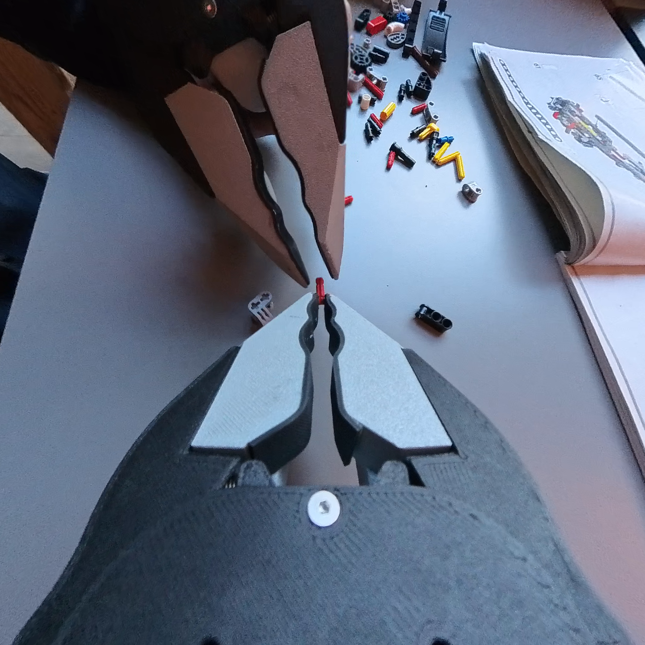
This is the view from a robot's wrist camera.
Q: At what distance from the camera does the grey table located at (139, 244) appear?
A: 17.5 centimeters
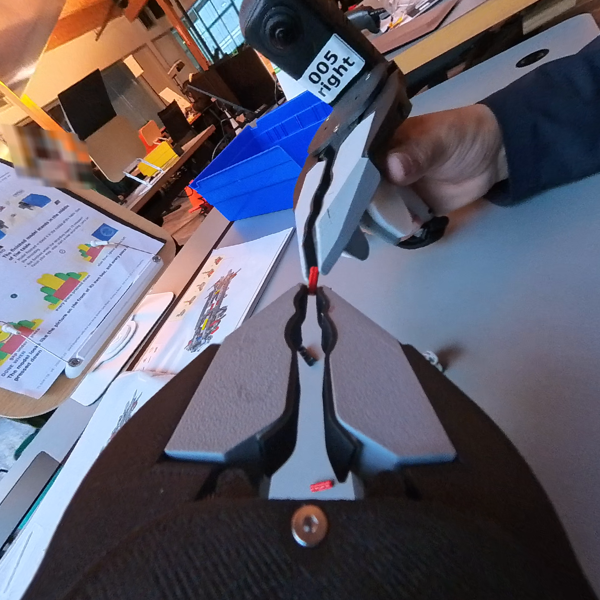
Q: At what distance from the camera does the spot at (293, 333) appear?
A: 10.2 centimeters
